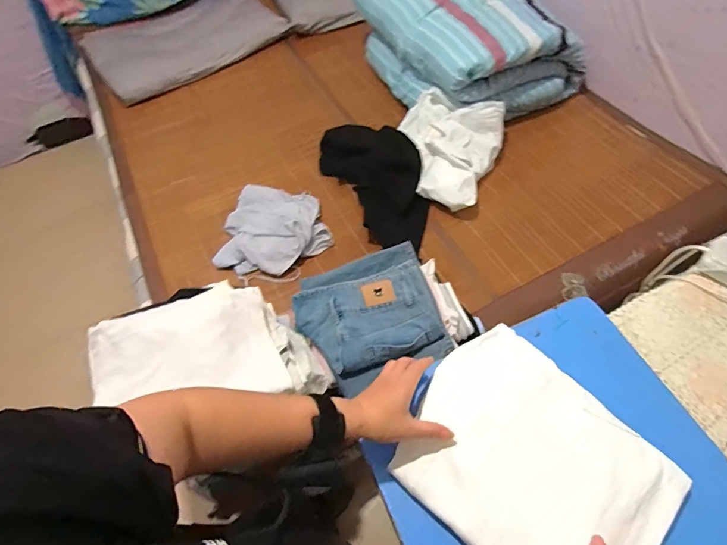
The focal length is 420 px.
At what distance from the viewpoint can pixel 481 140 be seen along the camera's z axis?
121.3 cm

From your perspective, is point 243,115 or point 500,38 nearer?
point 500,38

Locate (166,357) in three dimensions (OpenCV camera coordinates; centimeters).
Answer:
(-30.1, 12.9, 64.8)

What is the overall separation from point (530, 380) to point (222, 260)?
33.00 inches

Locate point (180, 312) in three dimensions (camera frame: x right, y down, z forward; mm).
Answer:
(-302, 66, 700)

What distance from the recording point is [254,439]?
14.82 inches

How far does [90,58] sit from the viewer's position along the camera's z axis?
63.34 inches

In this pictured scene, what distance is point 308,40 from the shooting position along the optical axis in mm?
1680

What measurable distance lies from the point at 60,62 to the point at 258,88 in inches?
39.06

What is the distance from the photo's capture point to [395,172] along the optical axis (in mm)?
1258

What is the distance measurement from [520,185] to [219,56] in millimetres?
1267

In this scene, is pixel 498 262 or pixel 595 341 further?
pixel 498 262

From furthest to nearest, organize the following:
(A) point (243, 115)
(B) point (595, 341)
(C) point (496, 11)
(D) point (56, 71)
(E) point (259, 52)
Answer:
1. (D) point (56, 71)
2. (E) point (259, 52)
3. (A) point (243, 115)
4. (C) point (496, 11)
5. (B) point (595, 341)

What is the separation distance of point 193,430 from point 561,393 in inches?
16.74

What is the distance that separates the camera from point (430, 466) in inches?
19.85

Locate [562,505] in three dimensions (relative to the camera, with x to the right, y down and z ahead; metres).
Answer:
(0.217, 0.254, 0.461)

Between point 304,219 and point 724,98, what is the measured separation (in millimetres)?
1134

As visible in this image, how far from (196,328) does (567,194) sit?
102.8cm

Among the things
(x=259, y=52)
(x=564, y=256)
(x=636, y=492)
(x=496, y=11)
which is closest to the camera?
(x=636, y=492)

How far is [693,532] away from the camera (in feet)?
1.564

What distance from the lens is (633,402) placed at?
1.861 ft

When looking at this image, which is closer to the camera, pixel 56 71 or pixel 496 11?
pixel 496 11

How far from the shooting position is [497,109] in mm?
1207
